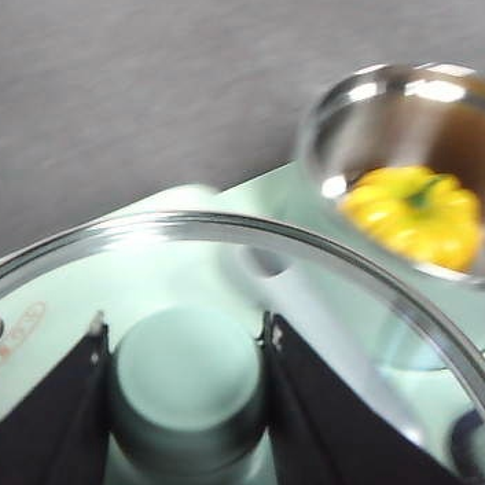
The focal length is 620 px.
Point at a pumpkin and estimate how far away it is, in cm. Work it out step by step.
Position in the image: (414, 216)
Edge pixels: (362, 178), (478, 248)
Size in pixels = √((478 − 362)² + (248 − 178)²) = 135 px
Real size ≈ 7.6 cm
Depth = focal length × real size / size in pixels = 620 × 7.6 / 135 = 34.9 cm
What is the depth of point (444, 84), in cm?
38.2
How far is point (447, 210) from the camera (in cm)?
35.7
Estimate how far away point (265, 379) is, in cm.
10.9
